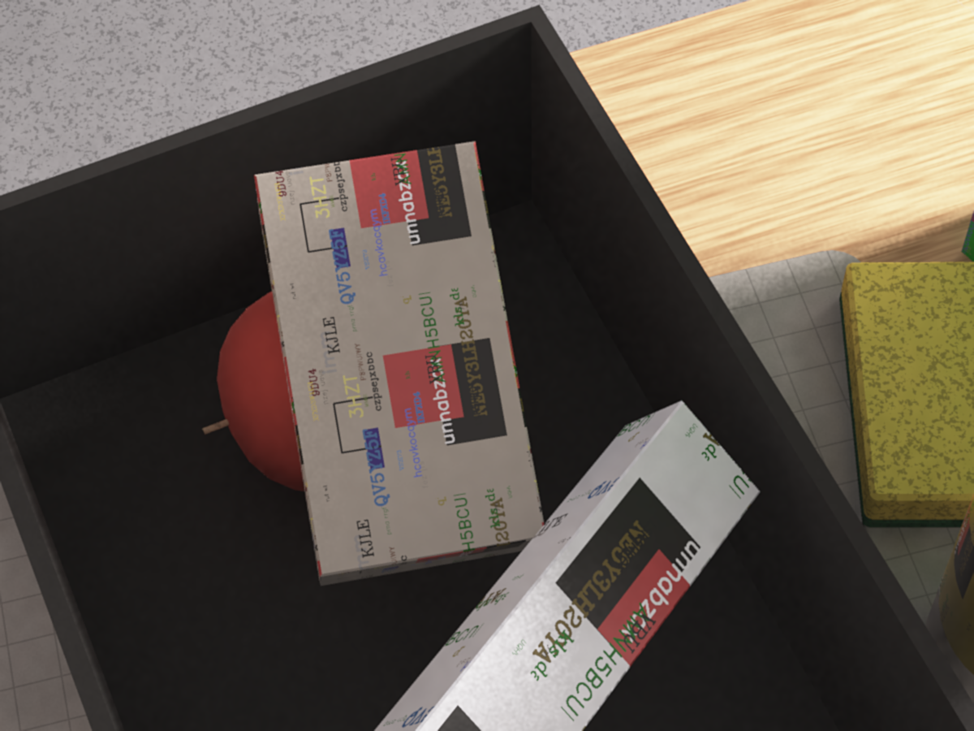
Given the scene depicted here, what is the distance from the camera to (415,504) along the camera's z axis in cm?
69.8

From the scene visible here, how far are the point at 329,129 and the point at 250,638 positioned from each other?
0.203 metres

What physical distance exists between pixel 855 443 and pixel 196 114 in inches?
46.26

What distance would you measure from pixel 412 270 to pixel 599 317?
182 mm

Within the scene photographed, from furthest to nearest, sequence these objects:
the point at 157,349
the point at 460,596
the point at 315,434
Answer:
the point at 157,349 → the point at 460,596 → the point at 315,434

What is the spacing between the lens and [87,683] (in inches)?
26.14

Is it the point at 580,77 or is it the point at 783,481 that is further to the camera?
the point at 580,77

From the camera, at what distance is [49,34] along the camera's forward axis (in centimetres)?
195.9

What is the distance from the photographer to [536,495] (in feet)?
2.303

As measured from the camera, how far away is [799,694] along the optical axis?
78.2 cm

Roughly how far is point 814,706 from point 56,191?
1.139 feet

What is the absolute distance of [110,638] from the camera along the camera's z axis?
0.801 m

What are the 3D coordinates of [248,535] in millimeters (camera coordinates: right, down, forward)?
(-96, 68, 824)

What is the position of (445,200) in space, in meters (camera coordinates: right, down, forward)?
(-0.015, -0.058, 0.715)

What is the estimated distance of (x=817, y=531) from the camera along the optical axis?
71.3 centimetres

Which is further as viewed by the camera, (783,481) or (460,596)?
(460,596)

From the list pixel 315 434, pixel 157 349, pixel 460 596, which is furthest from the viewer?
pixel 157 349

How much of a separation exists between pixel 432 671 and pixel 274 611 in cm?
16.7

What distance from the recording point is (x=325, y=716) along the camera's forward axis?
2.563ft

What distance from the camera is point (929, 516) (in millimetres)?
814

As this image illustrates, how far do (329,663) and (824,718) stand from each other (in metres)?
0.191

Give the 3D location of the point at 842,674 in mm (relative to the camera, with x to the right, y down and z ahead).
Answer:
(129, 112, 746)
